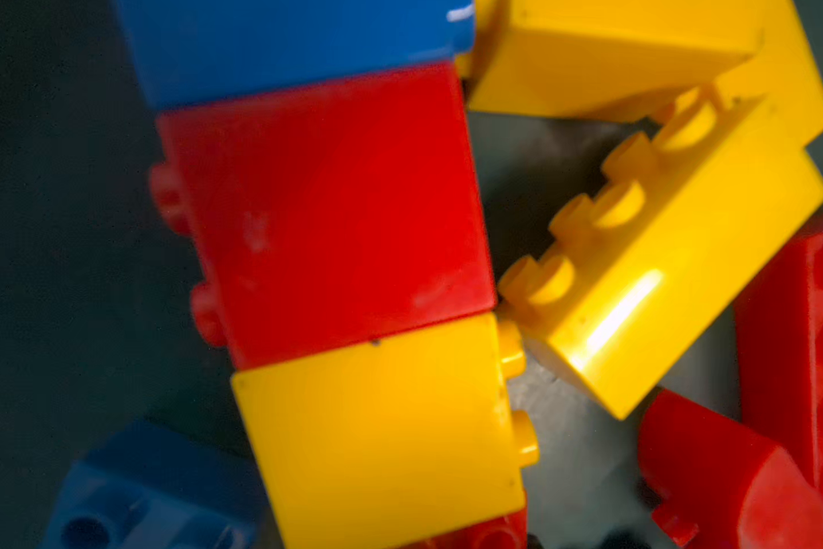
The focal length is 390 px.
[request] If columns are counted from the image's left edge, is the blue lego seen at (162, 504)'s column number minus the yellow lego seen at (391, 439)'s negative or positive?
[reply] negative
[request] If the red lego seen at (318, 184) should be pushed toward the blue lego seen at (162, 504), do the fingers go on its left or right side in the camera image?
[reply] right
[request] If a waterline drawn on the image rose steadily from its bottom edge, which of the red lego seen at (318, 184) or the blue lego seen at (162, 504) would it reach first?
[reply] the blue lego
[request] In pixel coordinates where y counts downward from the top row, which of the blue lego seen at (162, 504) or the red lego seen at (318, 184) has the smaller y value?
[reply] the red lego
